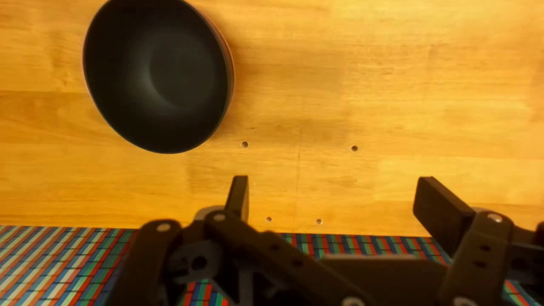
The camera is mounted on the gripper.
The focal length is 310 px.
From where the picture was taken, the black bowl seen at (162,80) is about 16.2 inches away.
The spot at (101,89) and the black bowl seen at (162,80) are 2.9 inches apart.
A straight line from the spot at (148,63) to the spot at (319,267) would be 15.5 inches long.
